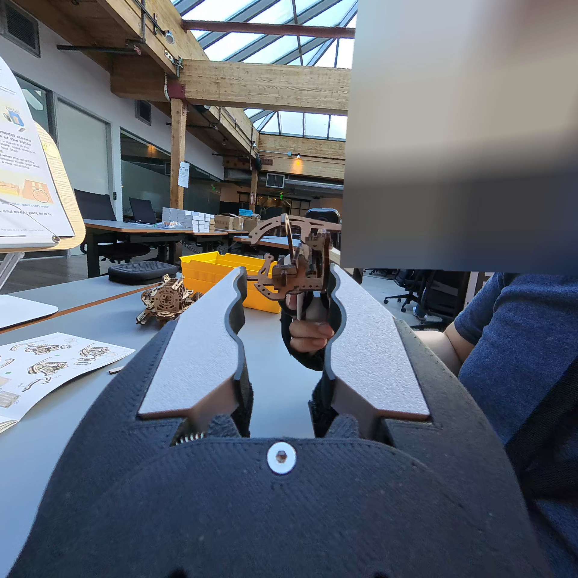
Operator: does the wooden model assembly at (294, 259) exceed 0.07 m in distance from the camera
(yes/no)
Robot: Yes
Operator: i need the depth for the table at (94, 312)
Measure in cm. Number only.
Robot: 47.9
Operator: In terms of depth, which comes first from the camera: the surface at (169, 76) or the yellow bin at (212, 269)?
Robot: yellow bin at (212, 269)
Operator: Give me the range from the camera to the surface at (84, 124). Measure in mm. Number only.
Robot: 4108
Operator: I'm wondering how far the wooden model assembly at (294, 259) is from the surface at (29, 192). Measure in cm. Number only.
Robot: 52.6
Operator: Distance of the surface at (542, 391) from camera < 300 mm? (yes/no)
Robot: Yes
